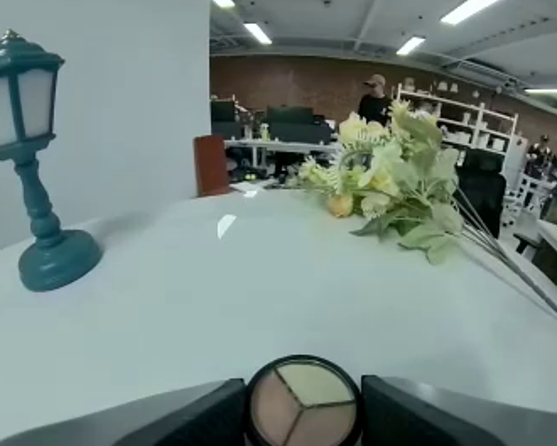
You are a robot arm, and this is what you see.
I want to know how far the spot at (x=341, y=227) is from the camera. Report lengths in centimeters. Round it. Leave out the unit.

27

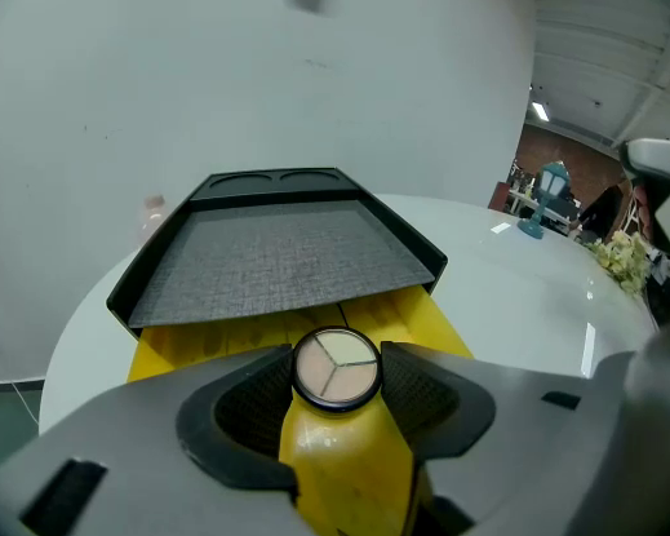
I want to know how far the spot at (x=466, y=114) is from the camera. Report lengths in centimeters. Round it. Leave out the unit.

66

